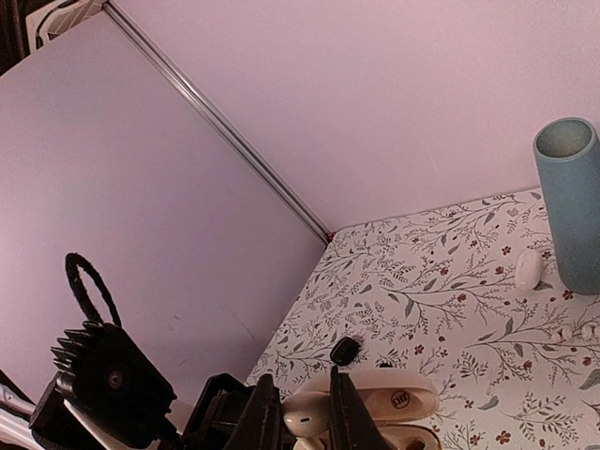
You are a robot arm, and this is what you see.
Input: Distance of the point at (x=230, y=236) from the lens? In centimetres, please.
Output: 78.7
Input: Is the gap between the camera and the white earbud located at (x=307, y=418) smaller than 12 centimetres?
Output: yes
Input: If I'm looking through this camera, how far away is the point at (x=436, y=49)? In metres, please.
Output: 0.412
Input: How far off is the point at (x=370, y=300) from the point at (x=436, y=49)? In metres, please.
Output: 0.463
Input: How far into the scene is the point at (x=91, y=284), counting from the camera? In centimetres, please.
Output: 56.9
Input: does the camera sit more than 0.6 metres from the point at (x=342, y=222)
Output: yes
